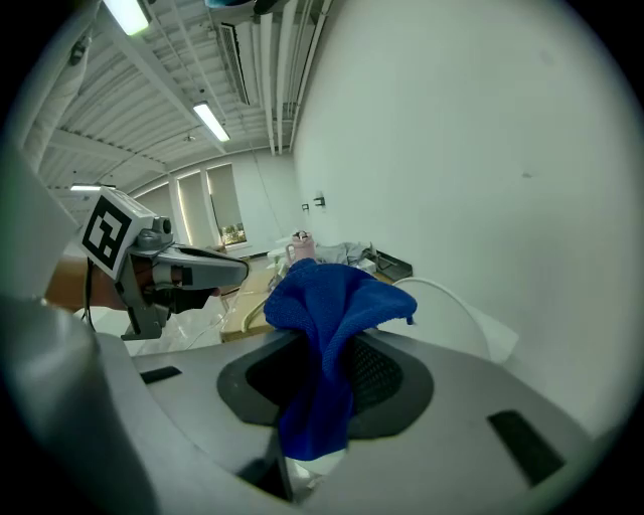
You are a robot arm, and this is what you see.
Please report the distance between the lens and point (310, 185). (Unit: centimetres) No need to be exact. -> 228 cm
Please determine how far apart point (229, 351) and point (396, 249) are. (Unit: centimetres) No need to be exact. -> 78 cm
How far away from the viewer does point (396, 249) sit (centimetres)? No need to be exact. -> 72 cm
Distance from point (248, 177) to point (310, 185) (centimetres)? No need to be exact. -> 212 cm
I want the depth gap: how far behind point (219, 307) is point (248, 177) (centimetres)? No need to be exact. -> 161 cm
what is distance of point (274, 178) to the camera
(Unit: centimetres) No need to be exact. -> 344 cm
